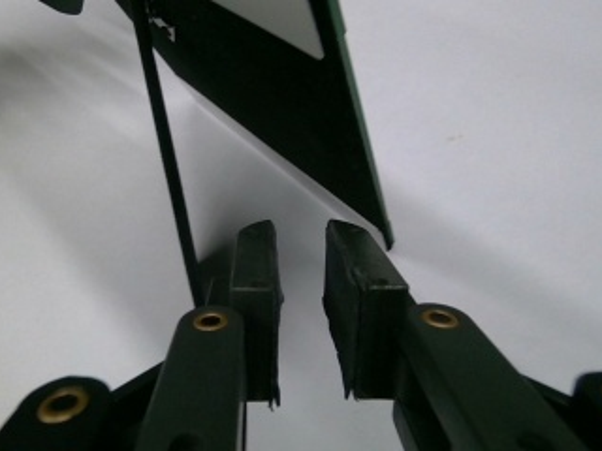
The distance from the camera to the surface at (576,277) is 183 millimeters.
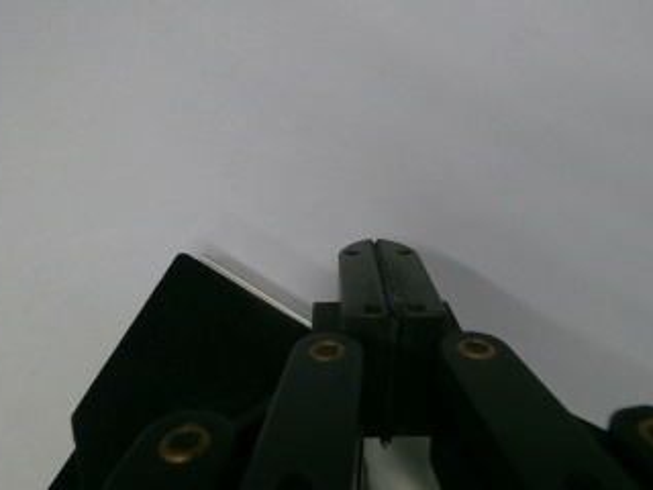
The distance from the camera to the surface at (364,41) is 136 millimeters.
